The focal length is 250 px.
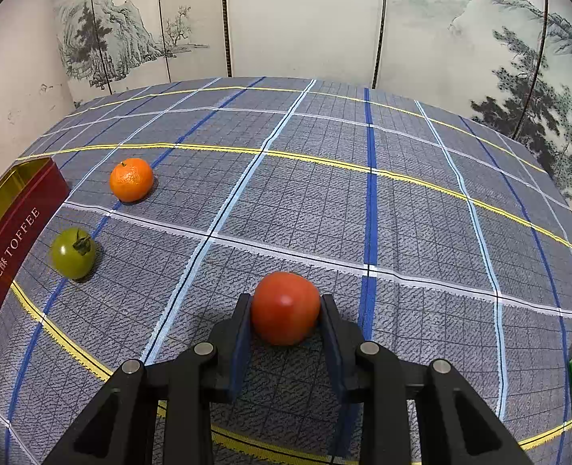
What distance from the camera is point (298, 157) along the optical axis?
8.68 inches

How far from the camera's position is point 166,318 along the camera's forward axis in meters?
0.12

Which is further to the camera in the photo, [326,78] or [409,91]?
[326,78]

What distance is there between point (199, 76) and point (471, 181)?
1.02 metres

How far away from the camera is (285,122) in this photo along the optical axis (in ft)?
0.90

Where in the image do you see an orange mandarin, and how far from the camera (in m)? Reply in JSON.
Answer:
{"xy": [132, 179], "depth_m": 0.166}

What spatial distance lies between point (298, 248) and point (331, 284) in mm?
31

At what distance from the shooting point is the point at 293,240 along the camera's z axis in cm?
15.6

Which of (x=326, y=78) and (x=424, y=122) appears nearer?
(x=424, y=122)

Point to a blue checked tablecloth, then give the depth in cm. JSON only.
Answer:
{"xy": [407, 216], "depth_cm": 17.2}

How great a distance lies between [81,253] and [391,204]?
0.23 m

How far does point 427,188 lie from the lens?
0.20m

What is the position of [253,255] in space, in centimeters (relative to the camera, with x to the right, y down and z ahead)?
(-1.9, 1.4, 14.8)

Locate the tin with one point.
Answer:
(11,248)

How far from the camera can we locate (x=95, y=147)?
0.27 metres

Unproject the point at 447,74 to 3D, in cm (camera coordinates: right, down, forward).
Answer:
(47.2, -46.6, 49.1)

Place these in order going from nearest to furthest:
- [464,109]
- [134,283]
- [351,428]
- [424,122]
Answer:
[351,428] < [134,283] < [424,122] < [464,109]

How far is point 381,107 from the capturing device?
0.33 m

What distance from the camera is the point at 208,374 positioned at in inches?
2.58

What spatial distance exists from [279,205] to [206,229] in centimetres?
5.5

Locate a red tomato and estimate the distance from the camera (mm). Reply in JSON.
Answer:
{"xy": [286, 307], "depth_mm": 97}

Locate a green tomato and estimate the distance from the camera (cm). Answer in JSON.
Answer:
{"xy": [73, 253], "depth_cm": 11.6}
